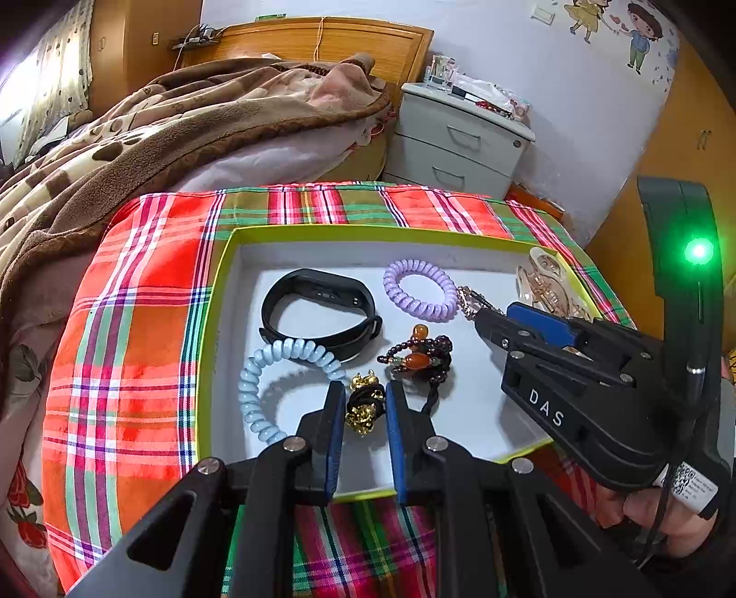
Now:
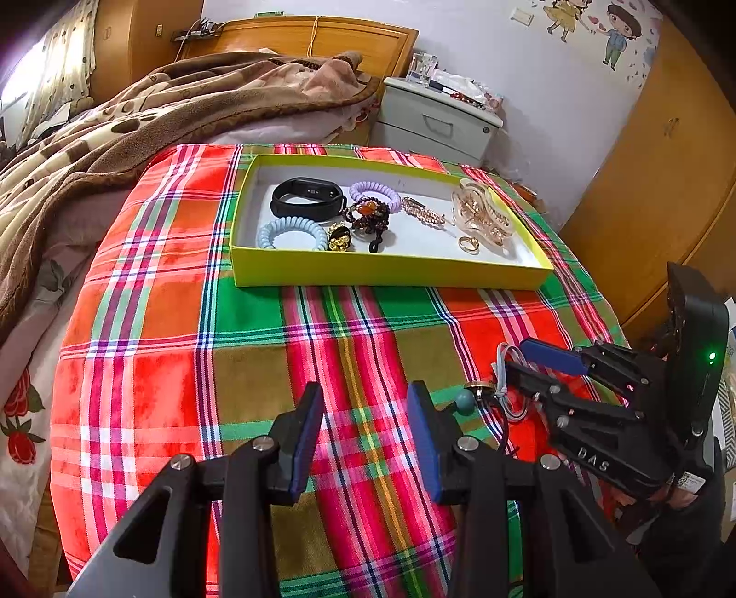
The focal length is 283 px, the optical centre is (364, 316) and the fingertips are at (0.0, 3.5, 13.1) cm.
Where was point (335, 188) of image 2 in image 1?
[362, 292]
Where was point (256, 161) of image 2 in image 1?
[237, 236]
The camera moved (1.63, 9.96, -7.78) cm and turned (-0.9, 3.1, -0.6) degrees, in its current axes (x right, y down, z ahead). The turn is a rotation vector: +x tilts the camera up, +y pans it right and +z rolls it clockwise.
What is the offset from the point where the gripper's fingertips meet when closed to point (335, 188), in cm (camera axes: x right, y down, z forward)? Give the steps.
In image 1: (362, 292)
Lens distortion: too large to triangulate
Estimated depth ≈ 23.6 cm
Right of the camera ≈ -2.6 cm
Down from the camera ≈ -11.5 cm
Offset = (right, down, depth) - fingertips = (-2.6, -11.5, 23.6) - (0.0, 3.5, 13.1) = (-2.6, -15.0, 10.5) cm
Would the fingertips close on that exact spot? no
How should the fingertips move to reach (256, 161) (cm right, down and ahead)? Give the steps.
In image 1: (237, 236)
Lens distortion: too large to triangulate
Estimated depth ≈ 22.9 cm
Right of the camera ≈ -10.3 cm
Down from the camera ≈ -14.9 cm
Offset = (right, down, depth) - fingertips = (-10.3, -14.9, 22.9) - (0.0, 3.5, 13.1) = (-10.3, -18.4, 9.8) cm
Would the fingertips close on that exact spot? no
